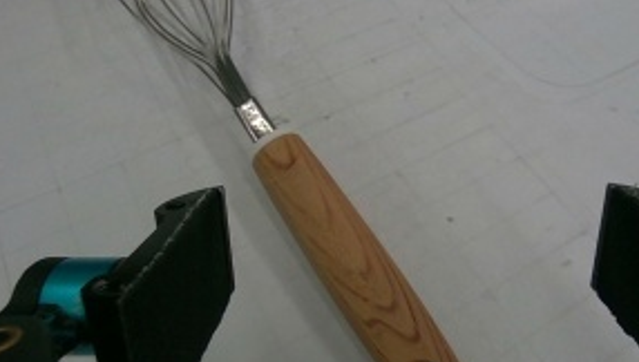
estimated depth of the whisk at <336, 251>	6.1 inches
estimated depth of the surface at <407, 5>	9.8 inches
estimated depth of the surface at <255, 215>	7.3 inches
estimated depth of the surface at <378, 173>	7.6 inches
estimated depth of the surface at <447, 289>	6.5 inches
